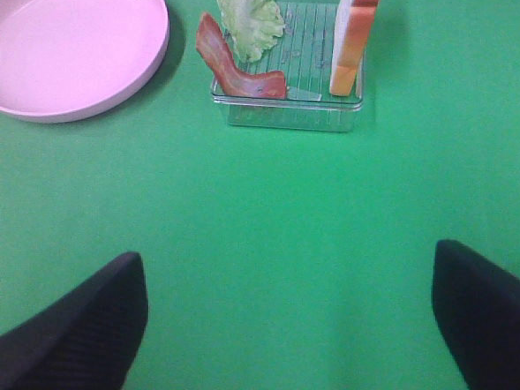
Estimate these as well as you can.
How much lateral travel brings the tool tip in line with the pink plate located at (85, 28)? Left: 19.5 centimetres
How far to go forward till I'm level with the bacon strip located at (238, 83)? Approximately 27.9 centimetres
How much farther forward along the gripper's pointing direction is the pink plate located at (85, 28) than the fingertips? Approximately 38.1 centimetres
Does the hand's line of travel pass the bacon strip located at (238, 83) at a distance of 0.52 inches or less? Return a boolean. False
